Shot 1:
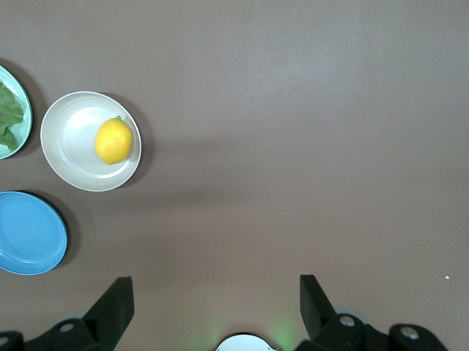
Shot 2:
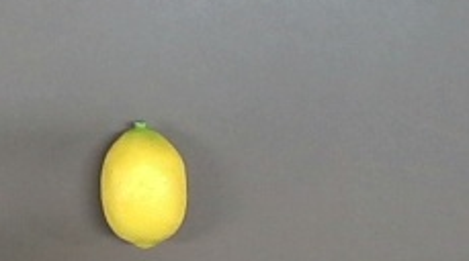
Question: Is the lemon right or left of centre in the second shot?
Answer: left

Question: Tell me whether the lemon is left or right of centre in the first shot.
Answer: left

